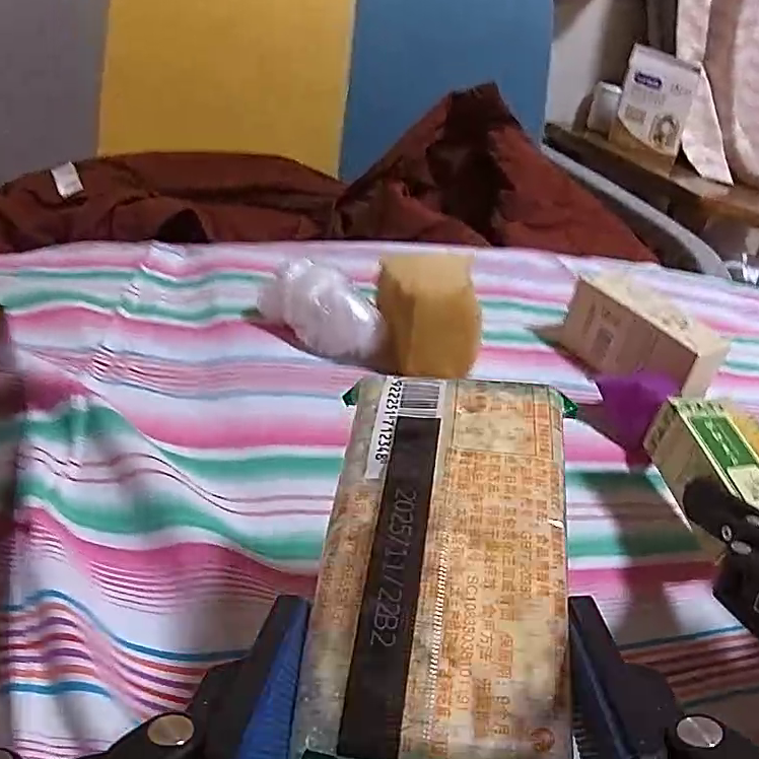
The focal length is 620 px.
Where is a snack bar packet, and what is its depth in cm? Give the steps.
Position in the image: (446, 568)
Opposite edges: (321, 566), (567, 590)
Size in pixels = √((567 − 321)² + (590 − 566)²) = 247 px
Actual size ≈ 4.8 cm
Distance = focal length × actual size ÷ size in pixels = 620 × 4.8 ÷ 247 = 12.0 cm
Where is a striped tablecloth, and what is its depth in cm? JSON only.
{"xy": [131, 469], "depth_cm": 21.8}
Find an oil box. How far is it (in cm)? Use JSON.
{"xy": [725, 449], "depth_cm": 24.3}
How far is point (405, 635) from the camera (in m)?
0.11
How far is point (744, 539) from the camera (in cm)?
18.6
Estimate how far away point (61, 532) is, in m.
0.19
